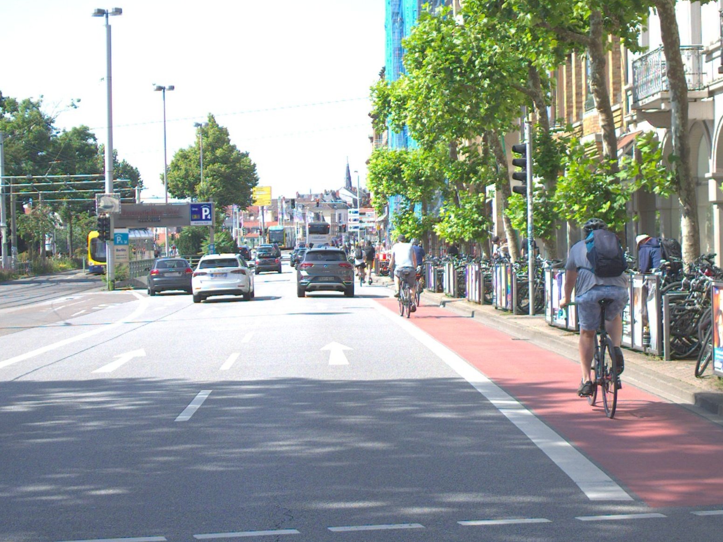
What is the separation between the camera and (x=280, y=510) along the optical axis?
8.96 m

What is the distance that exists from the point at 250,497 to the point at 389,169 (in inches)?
2546

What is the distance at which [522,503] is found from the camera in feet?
30.8

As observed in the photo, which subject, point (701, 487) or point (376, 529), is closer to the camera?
point (376, 529)

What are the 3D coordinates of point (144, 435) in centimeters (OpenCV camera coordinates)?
(-174, 131, 1280)

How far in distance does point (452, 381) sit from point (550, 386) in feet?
4.10

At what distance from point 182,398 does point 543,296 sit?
16.6 m

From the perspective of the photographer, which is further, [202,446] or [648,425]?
[648,425]

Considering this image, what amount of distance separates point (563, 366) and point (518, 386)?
296 centimetres

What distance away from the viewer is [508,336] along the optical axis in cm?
2646

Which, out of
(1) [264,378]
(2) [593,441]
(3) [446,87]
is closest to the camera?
(2) [593,441]

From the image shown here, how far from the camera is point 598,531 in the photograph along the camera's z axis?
27.7 feet

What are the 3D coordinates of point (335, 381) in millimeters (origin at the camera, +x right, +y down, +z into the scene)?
(-288, 1197, 17426)

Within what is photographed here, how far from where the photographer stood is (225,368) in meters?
19.8

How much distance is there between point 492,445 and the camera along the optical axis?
39.6 ft

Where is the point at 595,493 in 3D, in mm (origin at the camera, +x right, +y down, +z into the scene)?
(1411, 1334, 9672)

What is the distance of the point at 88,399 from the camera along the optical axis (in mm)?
16024

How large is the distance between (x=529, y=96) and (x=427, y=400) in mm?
21788

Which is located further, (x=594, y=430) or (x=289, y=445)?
(x=594, y=430)

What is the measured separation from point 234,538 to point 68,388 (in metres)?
9.68

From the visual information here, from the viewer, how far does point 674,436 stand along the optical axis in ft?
40.6

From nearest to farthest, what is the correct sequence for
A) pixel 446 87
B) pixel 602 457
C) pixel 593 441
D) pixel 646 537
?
pixel 646 537
pixel 602 457
pixel 593 441
pixel 446 87

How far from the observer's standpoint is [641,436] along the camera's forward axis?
40.9ft
